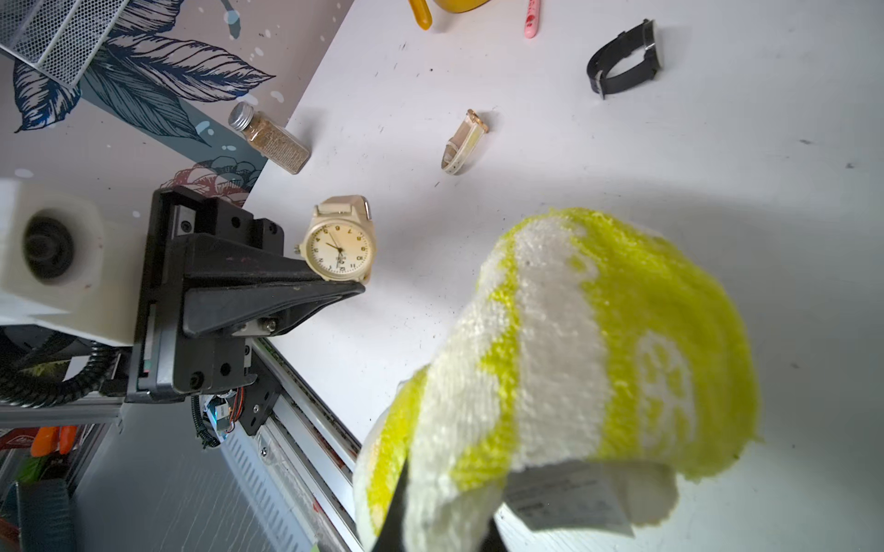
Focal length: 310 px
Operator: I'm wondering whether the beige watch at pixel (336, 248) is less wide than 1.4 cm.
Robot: no
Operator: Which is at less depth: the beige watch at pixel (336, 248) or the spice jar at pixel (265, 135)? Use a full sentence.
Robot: Depth-wise, of the beige watch at pixel (336, 248) and the spice jar at pixel (265, 135), the nearer is the beige watch.
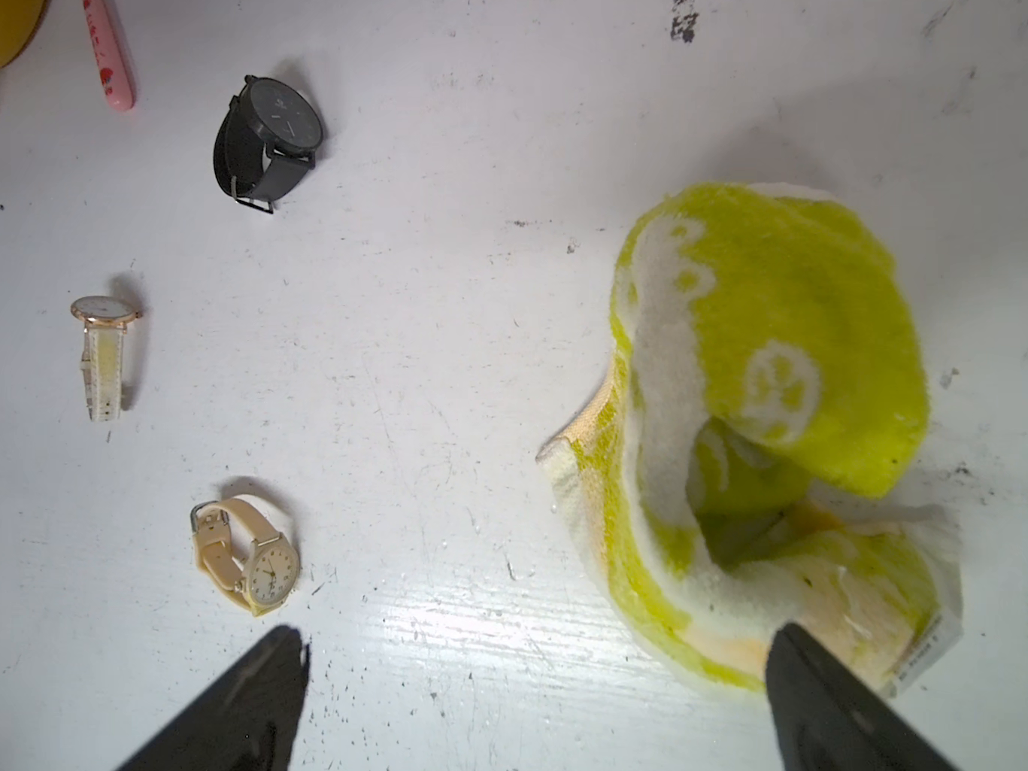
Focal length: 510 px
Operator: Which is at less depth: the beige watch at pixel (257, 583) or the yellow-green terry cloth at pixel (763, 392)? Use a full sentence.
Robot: Depth-wise, of the beige watch at pixel (257, 583) and the yellow-green terry cloth at pixel (763, 392), the nearer is the yellow-green terry cloth.
